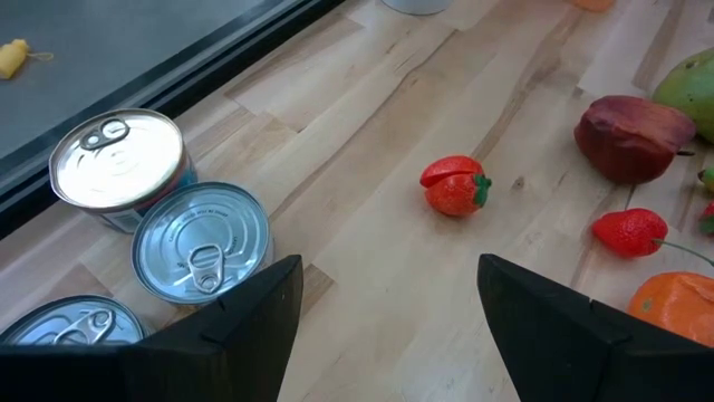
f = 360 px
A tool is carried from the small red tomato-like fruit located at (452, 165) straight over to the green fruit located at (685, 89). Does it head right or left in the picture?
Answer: Right
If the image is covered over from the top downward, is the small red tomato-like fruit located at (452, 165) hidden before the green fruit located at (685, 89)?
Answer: No
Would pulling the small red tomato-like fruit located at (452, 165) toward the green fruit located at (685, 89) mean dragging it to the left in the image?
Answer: No
